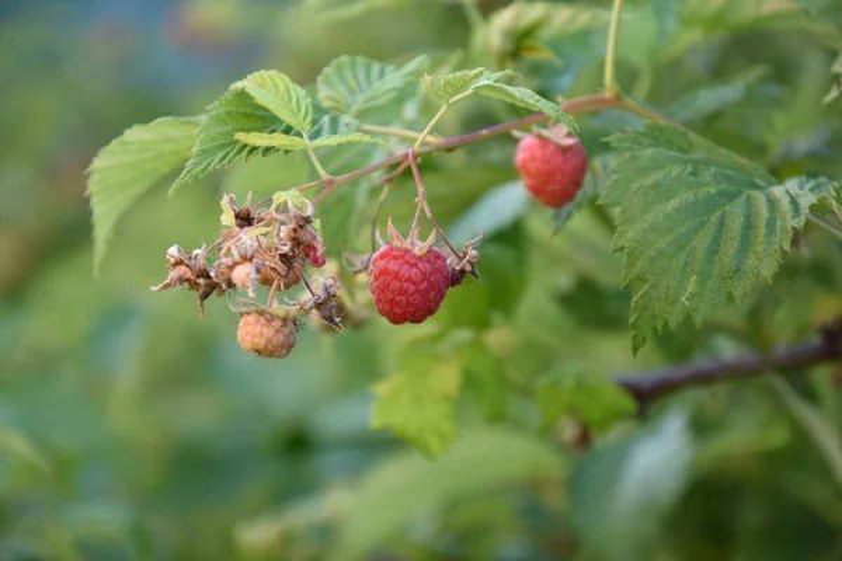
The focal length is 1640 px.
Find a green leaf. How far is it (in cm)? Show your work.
Location: (698, 225)
Edges: (625, 267), (827, 180)
Size in the image = √((827 − 625)² + (267 − 180)²) = 220 px
Physical size ≈ 4.7 cm
Depth = focal length × physical size / size in the image = 1640 × 4.7 / 220 = 35.0 cm
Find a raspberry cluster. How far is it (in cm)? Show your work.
Location: (264, 264)
Edges: (173, 246), (341, 324)
Size in the image = √((341 − 173)² + (324 − 246)²) = 185 px
Physical size ≈ 3.9 cm
Depth = focal length × physical size / size in the image = 1640 × 3.9 / 185 = 34.6 cm
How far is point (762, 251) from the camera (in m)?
0.349
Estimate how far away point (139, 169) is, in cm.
39.2
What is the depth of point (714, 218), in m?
0.356
